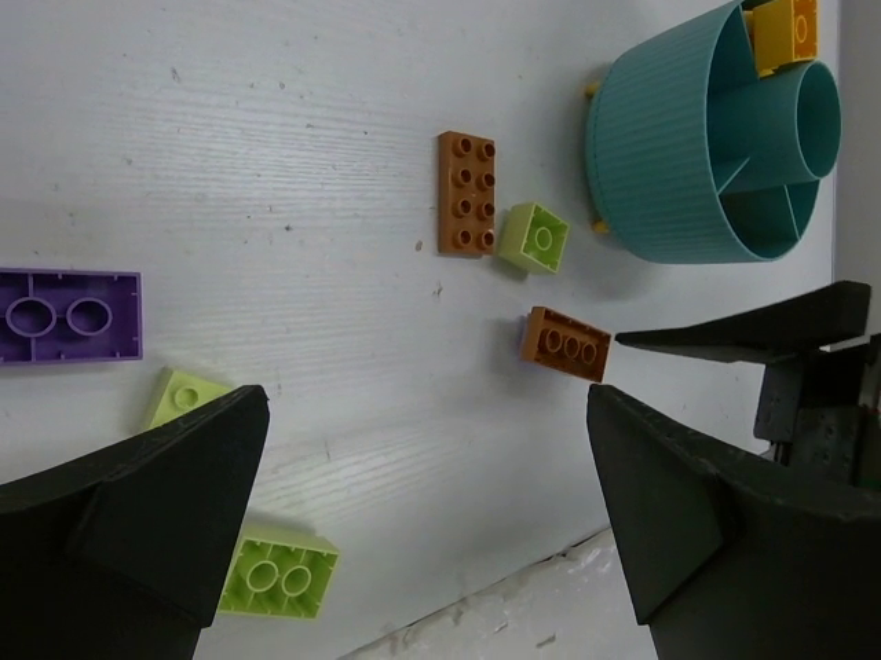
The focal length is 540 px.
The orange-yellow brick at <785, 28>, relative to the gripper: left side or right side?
Right
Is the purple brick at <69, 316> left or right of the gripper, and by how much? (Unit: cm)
12.0 centimetres left
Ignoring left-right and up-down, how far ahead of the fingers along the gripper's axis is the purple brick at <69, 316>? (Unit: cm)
3.7 centimetres
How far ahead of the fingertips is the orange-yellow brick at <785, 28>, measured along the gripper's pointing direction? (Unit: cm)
21.7 centimetres
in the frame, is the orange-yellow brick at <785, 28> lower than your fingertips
No
